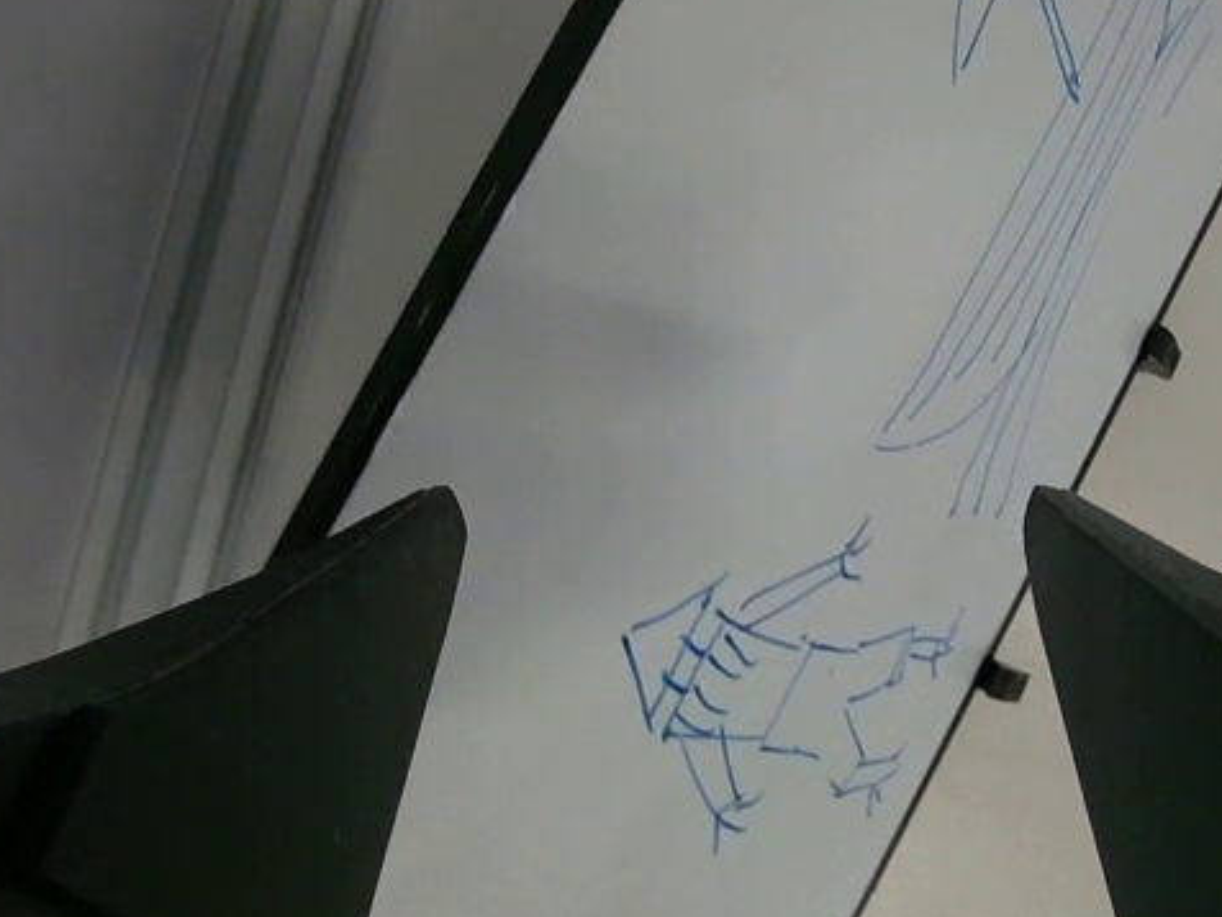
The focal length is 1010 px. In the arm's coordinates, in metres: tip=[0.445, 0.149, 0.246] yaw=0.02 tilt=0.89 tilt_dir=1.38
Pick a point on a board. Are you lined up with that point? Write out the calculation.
Board: pixel (833, 219)
Going straight down, the gripper lands at: (659, 462)
Offset right in the image ≈ 0.042 m
Offset up in the image ≈ 0.055 m
Image right, in the arm's axes = (cos(yaw), sin(yaw)) = (cos(0.02), sin(0.02)) = (1.000, 0.020)
Image up, in the arm's axes = (-sin(yaw), cos(yaw)) = (-0.020, 1.000)
Move = offset right × image right + offset up × image up = 0.042 × (1.000, 0.020) + 0.055 × (-0.020, 1.000) = (0.041, 0.056) m
New position = tip + move = (0.445, 0.149) + (0.041, 0.056) = (0.486, 0.205) m
Distance to move = √(0.041² + 0.056²) = 0.069 m
Lined up (within 0.02 m)? 0.069 ≥ 0.02, so no
